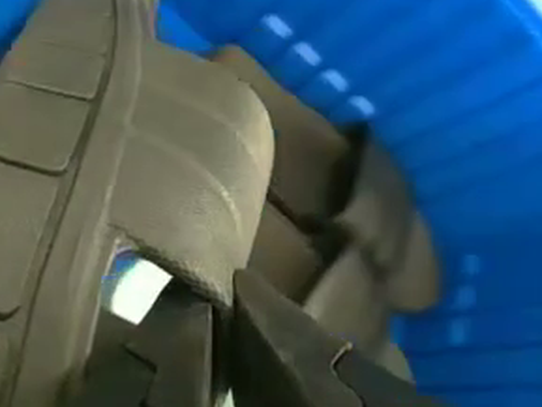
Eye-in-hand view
Input: Which sits in front relative to the camera, point x=186, y=389 or point x=526, y=355?
Output: Point x=186, y=389
Input: The dark grey-green slide near x=75, y=177 is how far from the camera?
Output: Around 3.6 in
Input: How far from the camera would you say point x=49, y=392 is?
Output: Around 3.0 in
Input: Can you tell how far point x=192, y=323 is from the camera?
Output: Around 3.2 in
Input: How far does point x=332, y=117 lie from the point of view of this shot?
Output: Around 20.9 in
